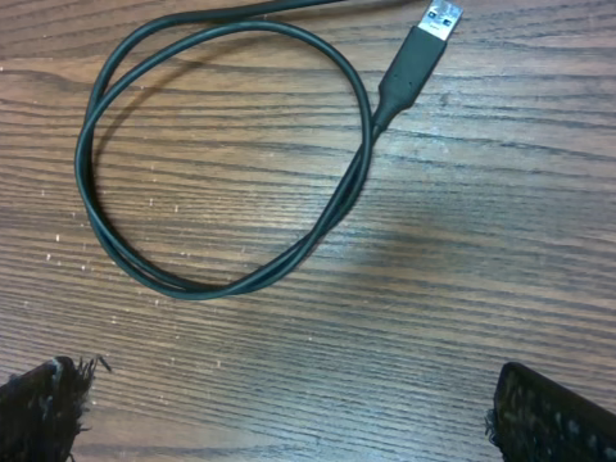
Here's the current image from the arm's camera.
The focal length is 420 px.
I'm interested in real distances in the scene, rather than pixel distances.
(1) How far do you reckon the point at (456, 217) is from the point at (356, 238)? Roughly is fine.
Solution: Roughly 38 millimeters
(2) Where along the depth axis is the point at (456, 217), counting from the camera? Roughly is fine.
Solution: Roughly 157 millimeters
(3) What distance separates the point at (576, 26) from the camera? Roughly is fine.
Solution: Roughly 146 millimeters
(4) what depth is the point at (179, 103) at
Roughly is fine.
Solution: Roughly 178 millimeters
